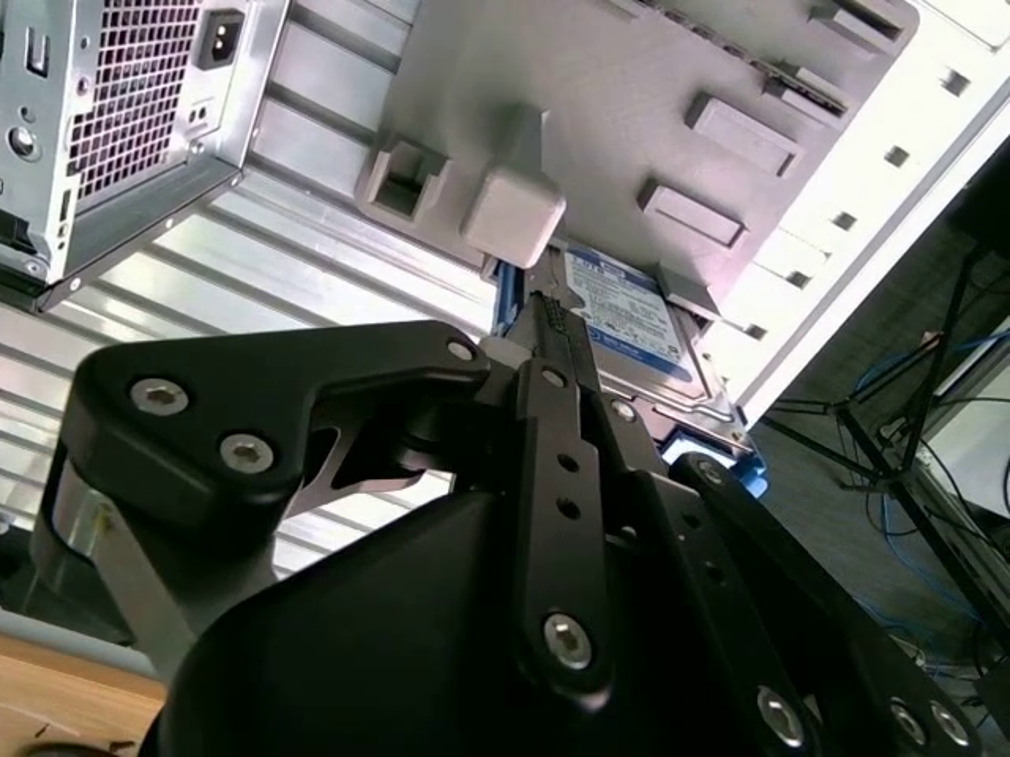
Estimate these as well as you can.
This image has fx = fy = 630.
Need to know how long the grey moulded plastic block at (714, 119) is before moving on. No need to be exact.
Best guess, 6 centimetres.

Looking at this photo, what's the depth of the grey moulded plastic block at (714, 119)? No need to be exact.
Roughly 31 centimetres from the viewpoint.

